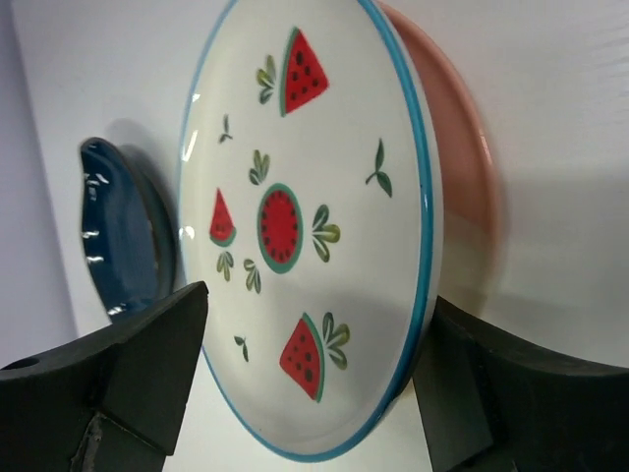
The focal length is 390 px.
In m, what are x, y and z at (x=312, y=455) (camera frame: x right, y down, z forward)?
(-0.002, 0.090, 0.161)

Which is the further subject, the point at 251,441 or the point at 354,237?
the point at 251,441

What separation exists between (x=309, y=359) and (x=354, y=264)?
54 millimetres

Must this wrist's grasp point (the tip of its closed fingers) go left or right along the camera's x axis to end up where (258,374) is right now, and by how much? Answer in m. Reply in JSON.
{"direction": "left", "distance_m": 0.025}

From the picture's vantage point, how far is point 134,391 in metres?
0.090

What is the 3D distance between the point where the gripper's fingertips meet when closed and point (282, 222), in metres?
0.044

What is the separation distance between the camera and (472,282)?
0.505 ft

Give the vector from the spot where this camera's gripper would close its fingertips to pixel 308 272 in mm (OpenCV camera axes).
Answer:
(2, -4, 23)

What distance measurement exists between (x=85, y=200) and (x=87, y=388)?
34.1cm

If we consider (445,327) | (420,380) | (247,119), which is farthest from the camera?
(247,119)

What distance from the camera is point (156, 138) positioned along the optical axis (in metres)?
0.303

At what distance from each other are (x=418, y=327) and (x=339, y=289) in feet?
0.156

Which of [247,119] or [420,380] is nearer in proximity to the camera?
[420,380]

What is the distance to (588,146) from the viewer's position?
0.400 ft

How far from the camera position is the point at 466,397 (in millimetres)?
85

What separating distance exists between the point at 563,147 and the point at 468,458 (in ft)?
0.331

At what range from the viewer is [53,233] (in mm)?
558

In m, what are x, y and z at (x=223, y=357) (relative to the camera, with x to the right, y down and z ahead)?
(-0.054, 0.069, 0.225)

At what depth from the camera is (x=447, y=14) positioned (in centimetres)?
14.3

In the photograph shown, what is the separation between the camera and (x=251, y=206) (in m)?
0.201

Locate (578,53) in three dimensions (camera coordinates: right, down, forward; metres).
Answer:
(0.082, -0.058, 0.120)

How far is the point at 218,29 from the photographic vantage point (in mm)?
195

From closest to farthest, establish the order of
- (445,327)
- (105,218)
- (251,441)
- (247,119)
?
(445,327)
(247,119)
(251,441)
(105,218)

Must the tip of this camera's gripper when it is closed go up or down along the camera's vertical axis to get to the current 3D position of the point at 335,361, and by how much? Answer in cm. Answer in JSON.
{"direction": "down", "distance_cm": 3.1}

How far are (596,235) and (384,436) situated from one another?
0.137 meters

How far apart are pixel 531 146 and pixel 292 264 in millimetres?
107

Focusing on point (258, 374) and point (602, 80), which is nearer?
point (602, 80)
